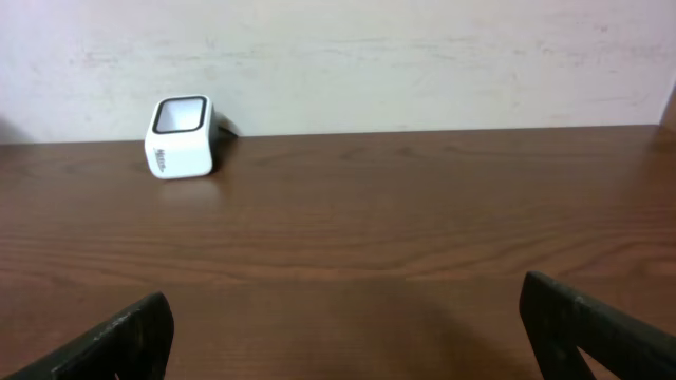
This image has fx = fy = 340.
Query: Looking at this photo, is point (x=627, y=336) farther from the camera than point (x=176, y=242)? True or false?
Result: false
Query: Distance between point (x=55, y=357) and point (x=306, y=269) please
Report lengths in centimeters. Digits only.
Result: 27.3
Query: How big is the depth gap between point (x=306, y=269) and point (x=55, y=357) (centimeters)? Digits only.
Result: 26.8
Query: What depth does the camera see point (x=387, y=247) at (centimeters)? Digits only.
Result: 35.3
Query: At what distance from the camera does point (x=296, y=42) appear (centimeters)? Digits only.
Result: 53.9
